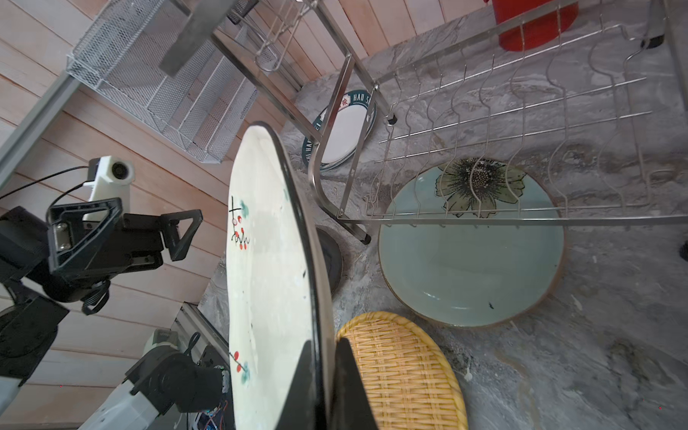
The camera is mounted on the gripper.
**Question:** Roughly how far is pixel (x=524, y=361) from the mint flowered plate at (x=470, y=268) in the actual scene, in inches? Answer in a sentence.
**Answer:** The distance is about 3.5 in.

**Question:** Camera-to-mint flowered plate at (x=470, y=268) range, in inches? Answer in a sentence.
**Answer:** I'd estimate 12.0 in.

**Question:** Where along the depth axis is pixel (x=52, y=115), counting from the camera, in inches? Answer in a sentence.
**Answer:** I'd estimate 17.4 in.

